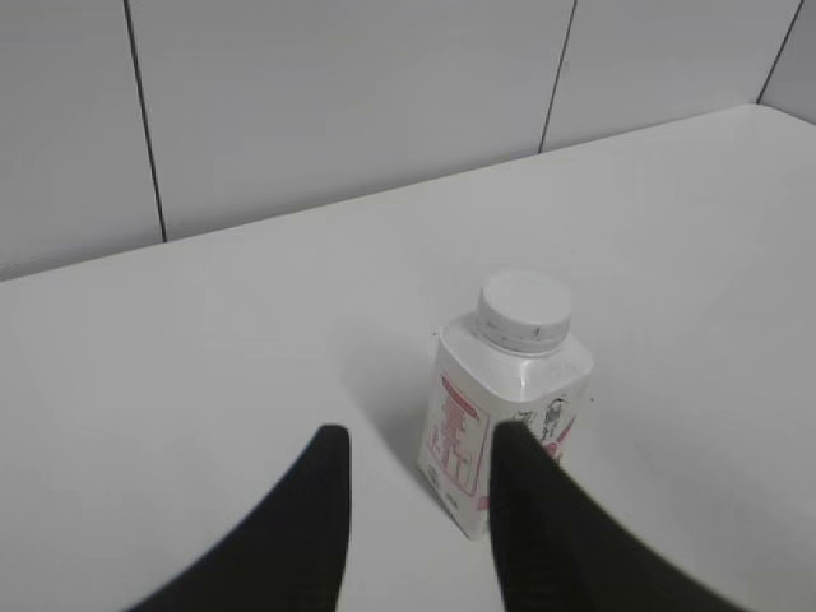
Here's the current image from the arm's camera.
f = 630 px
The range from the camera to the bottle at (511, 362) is 26.2 centimeters.
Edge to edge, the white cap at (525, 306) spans 3.8 centimeters.
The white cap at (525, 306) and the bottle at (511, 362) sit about 2.4 centimeters from each other.
